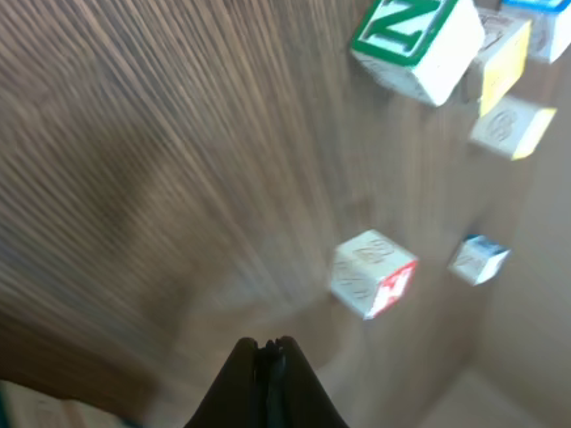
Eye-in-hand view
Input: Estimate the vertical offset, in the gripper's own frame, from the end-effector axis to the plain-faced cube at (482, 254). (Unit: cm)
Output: down 12 centimeters
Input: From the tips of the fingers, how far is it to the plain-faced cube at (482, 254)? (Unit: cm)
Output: 32 centimeters
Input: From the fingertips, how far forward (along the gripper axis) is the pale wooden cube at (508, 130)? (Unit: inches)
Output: 7 inches
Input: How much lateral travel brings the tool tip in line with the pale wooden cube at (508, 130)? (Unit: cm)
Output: right 14 centimeters
